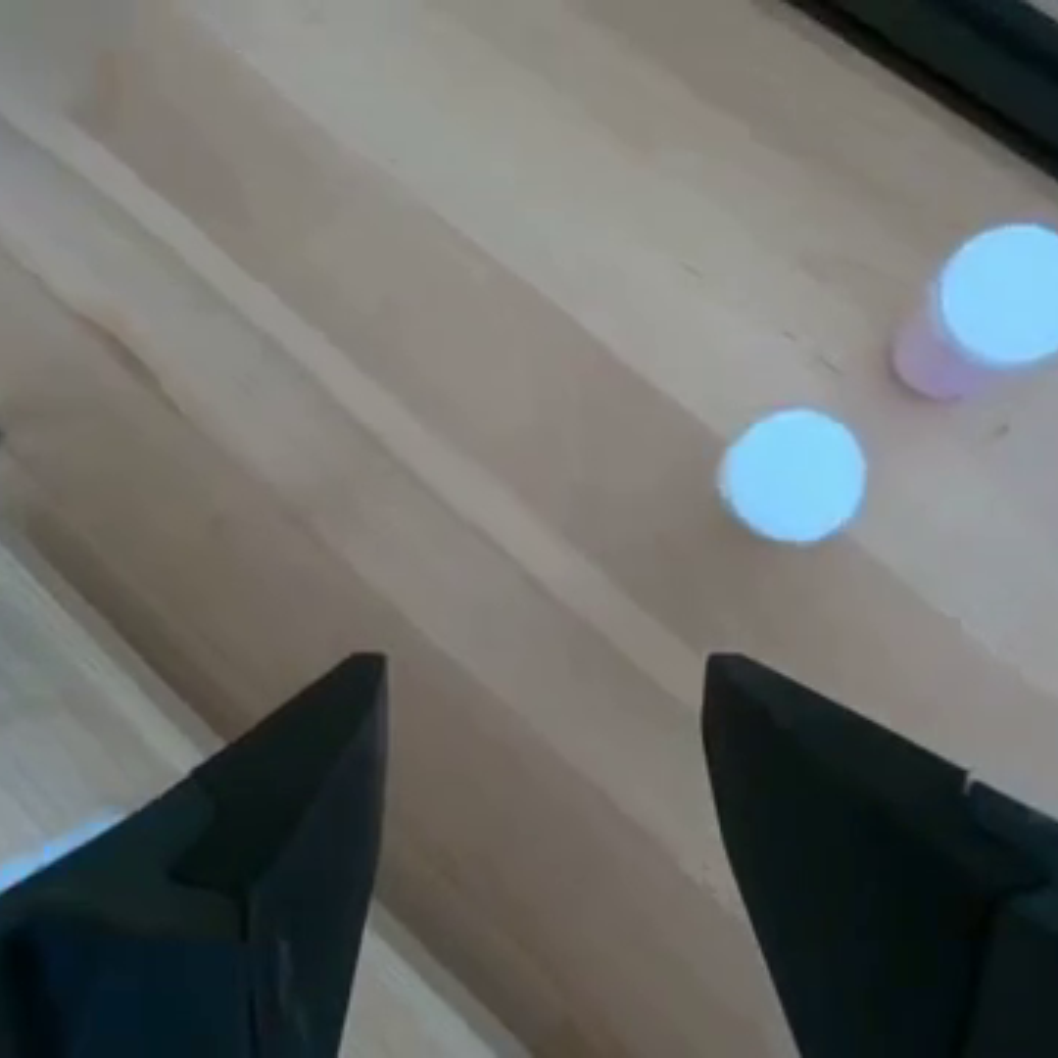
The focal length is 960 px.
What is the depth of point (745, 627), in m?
0.25
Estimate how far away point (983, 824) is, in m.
0.07
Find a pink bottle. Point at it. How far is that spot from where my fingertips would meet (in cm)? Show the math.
Where the fingertips would meet: pixel (559, 682), depth ≈ 10.9 cm
Pink bottle: pixel (1000, 318), depth ≈ 18.1 cm
Ahead = object depth − fingertip depth = 18.1 − 10.9 = 7.2 cm
Right of the fingertips ≈ 9.2 cm
Down from the fingertips ≈ -5.7 cm
Total distance = √(ahead² + right² + down²) = √(7.2² + 9.2² + (-5.7)²) = 13.0 cm
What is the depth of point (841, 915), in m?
0.08
